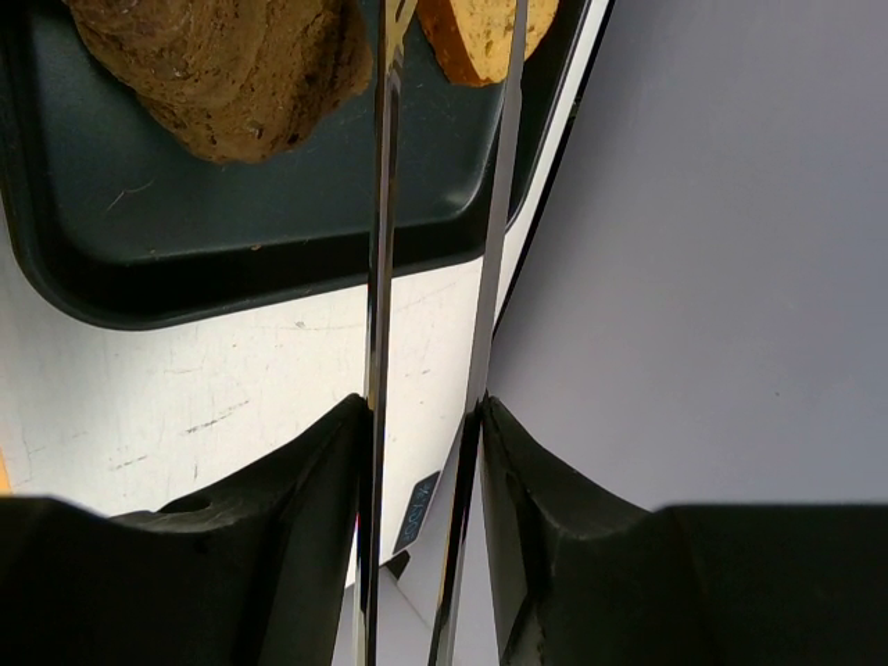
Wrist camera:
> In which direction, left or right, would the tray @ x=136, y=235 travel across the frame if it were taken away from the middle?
left
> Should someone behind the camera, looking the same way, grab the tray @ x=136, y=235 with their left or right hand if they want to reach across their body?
right
